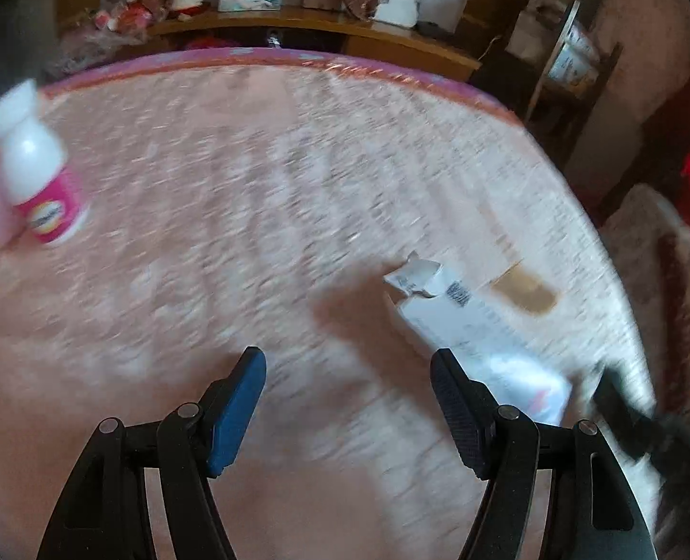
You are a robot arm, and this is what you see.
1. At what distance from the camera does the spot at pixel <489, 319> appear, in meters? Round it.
roughly 0.14 meters
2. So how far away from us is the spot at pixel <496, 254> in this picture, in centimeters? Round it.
roughly 19 centimeters
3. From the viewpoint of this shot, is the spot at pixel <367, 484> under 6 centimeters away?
no
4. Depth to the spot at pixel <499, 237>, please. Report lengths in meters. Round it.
roughly 0.20 meters
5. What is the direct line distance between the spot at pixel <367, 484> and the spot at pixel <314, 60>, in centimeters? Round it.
roughly 46 centimeters
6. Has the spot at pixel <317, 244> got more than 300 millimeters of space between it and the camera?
no
